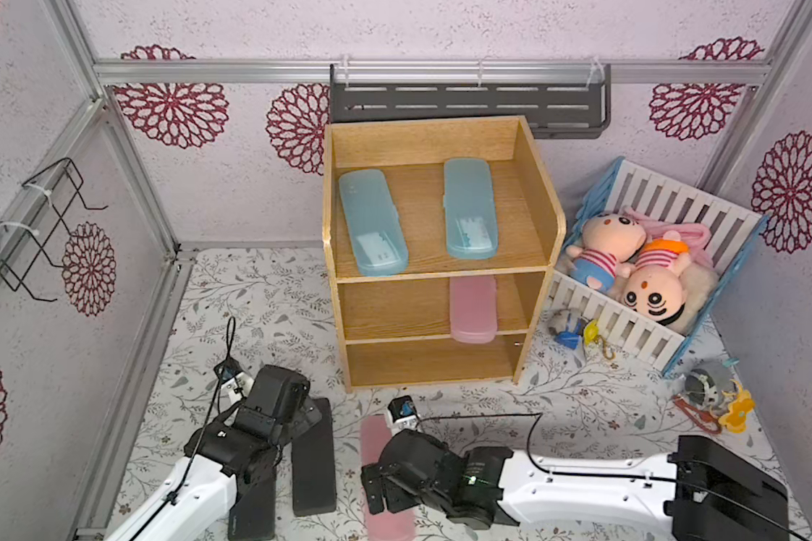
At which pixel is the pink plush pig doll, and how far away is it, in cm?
(609, 240), 105.0 cm
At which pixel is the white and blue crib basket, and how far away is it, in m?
(645, 252), 1.046 m
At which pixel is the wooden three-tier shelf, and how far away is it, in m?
(396, 333), 0.877 m
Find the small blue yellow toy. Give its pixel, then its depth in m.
(585, 331), 1.040 m
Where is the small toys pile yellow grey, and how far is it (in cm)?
(710, 407), 96.4 cm
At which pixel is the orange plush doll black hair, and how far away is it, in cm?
(662, 284), 98.5 cm
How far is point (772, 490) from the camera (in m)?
0.477
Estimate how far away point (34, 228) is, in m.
0.771
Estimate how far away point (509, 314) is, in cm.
90.0
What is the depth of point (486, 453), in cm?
61.3
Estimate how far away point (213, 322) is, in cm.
110.7
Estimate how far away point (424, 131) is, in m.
0.870
